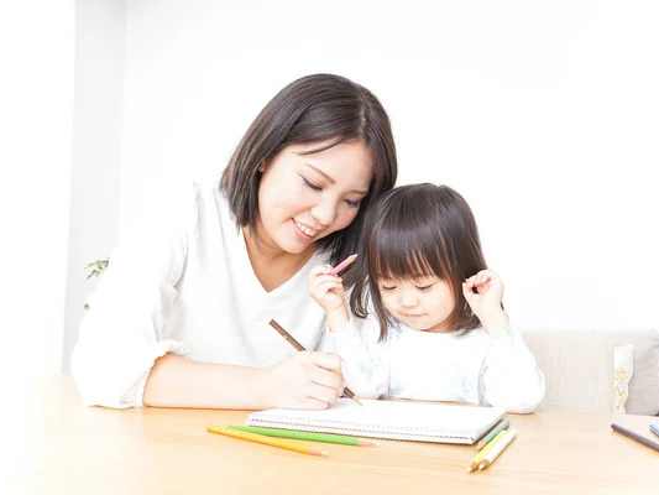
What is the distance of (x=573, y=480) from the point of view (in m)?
0.63

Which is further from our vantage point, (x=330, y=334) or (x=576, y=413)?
(x=330, y=334)

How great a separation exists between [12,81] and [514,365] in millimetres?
2727

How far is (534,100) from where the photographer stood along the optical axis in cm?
324

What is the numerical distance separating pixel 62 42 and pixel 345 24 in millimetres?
1344

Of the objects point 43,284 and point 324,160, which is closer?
point 324,160

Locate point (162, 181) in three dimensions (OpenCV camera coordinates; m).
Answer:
(-0.88, -0.35, 3.84)

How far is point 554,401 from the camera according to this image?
5.30 ft

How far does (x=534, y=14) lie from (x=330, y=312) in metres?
2.45

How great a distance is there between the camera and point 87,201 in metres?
3.61

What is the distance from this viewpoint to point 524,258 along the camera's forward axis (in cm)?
322

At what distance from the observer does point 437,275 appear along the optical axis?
1.34m

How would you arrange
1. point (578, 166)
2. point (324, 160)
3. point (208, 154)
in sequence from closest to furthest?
point (324, 160) < point (578, 166) < point (208, 154)

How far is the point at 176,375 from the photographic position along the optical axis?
1003mm

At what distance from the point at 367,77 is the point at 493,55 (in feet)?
1.98

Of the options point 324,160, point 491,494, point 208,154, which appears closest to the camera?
point 491,494

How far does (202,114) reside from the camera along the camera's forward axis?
3.83 meters

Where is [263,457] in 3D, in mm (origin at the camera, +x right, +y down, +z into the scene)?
(-61, 194, 671)

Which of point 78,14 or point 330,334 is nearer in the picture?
point 330,334

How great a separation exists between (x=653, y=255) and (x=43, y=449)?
8.79ft

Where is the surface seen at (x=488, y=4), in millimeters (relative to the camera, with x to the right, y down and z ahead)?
(737, -1122, 3347)

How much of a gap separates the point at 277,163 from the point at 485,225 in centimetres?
211

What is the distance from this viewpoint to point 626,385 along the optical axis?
8.72ft
